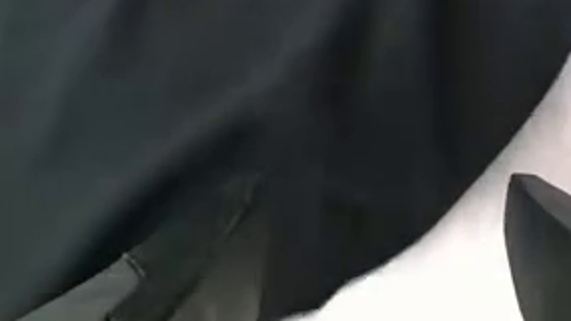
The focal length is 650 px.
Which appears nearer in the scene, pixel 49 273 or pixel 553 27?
pixel 553 27

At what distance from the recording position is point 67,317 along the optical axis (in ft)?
0.208

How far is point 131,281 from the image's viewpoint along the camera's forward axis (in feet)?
0.232

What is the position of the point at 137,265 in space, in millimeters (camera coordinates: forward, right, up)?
(74, -16, -11)

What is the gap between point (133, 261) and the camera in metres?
0.075

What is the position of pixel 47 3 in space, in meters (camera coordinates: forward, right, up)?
(0.162, -0.059, 0.039)

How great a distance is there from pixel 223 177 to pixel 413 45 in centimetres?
5.1

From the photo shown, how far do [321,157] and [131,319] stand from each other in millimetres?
77

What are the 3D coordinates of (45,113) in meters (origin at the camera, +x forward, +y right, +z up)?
(0.163, -0.059, 0.012)

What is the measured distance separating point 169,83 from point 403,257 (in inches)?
2.55

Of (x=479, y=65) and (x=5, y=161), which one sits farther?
(x=5, y=161)

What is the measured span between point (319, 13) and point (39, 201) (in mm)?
86

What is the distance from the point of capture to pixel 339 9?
130 millimetres

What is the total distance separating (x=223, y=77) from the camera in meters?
0.143

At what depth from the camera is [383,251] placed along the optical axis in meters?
0.133

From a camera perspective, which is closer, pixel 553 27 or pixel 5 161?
pixel 553 27

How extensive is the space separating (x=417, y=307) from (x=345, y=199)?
0.026m

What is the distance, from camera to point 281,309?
143mm

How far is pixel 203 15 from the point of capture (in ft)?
0.473

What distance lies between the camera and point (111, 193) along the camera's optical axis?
0.157 meters

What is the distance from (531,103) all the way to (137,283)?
0.082 meters
